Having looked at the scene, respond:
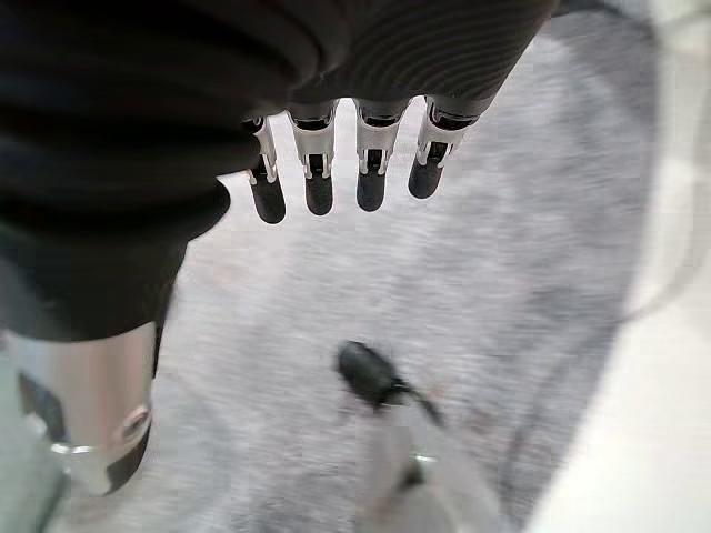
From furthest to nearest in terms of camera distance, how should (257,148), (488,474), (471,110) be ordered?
(488,474)
(471,110)
(257,148)

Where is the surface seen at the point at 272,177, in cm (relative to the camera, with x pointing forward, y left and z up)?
(15.9, 3.1, 4.9)

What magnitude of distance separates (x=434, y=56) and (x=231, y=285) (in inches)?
23.87

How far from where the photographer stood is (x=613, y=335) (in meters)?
0.577

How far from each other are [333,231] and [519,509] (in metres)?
0.529

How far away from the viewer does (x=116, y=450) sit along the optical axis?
75mm

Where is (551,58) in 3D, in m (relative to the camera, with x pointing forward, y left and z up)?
(0.723, -0.431, 0.467)

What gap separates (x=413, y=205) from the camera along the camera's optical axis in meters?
0.659

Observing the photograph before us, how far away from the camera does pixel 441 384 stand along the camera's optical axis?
577mm

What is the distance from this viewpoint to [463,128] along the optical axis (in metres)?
0.134

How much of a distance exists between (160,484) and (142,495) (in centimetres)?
3.2

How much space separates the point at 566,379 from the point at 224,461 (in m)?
0.562

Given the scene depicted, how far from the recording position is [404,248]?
0.639m

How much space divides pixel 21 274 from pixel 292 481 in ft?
1.978

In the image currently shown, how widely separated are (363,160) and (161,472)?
2.056 ft

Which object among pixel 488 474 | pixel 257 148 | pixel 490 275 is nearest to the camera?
pixel 257 148

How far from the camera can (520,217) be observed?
25.08 inches

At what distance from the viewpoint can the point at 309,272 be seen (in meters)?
0.642

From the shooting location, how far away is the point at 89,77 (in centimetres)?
4.0

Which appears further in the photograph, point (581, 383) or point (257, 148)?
point (581, 383)

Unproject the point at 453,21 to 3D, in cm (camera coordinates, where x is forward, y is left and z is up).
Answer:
(7.3, -2.3, 5.5)

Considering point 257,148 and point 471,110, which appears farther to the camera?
point 471,110

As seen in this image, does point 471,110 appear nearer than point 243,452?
Yes
